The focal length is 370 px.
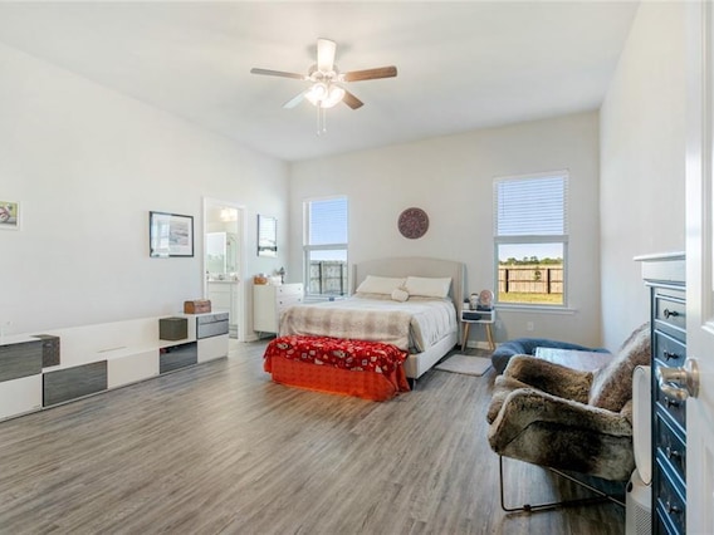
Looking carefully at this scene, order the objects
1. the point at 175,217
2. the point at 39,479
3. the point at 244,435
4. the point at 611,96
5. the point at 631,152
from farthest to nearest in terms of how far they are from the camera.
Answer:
the point at 175,217, the point at 611,96, the point at 631,152, the point at 244,435, the point at 39,479

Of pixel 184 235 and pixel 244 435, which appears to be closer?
pixel 244 435

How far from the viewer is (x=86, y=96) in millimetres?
3678

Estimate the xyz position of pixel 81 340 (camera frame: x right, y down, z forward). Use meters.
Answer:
(-2.71, 0.72, 3.51)

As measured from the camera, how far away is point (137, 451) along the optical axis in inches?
92.8

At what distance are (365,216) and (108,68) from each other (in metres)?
3.91

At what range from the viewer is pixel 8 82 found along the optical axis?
310cm

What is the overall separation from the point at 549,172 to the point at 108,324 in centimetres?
562

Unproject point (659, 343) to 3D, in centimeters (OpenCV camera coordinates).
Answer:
(95, 24, 122)

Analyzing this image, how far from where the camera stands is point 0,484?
6.43 ft

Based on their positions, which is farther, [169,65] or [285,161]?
[285,161]

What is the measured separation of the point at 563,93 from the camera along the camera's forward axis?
4260 mm

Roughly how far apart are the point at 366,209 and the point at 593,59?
352 centimetres

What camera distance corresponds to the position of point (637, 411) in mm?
1477

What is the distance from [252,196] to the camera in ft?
19.6

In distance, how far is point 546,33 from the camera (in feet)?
10.3

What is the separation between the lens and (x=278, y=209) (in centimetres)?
661

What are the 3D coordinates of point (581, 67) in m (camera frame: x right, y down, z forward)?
(2.16, -1.94, 3.69)

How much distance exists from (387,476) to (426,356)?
1.80m

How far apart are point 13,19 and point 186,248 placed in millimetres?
2667

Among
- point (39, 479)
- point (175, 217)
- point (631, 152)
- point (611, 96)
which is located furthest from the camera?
point (175, 217)

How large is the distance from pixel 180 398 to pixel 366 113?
3.85 meters

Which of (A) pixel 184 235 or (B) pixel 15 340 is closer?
(B) pixel 15 340
